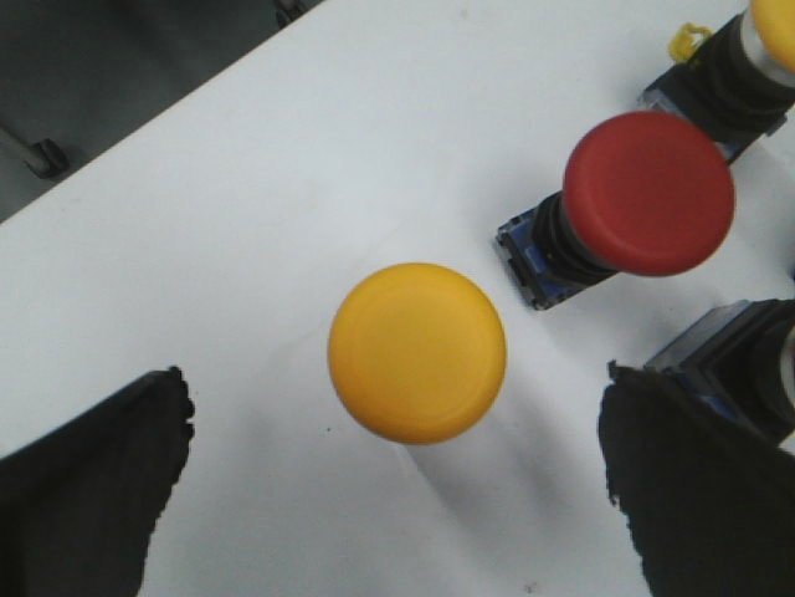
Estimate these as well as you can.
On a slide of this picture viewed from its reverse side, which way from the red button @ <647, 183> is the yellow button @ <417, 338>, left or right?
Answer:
Right
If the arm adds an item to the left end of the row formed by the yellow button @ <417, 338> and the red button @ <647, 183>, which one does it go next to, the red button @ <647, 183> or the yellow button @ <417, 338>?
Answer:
The yellow button
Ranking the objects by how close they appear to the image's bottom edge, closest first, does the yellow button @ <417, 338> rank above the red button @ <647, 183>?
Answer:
Yes
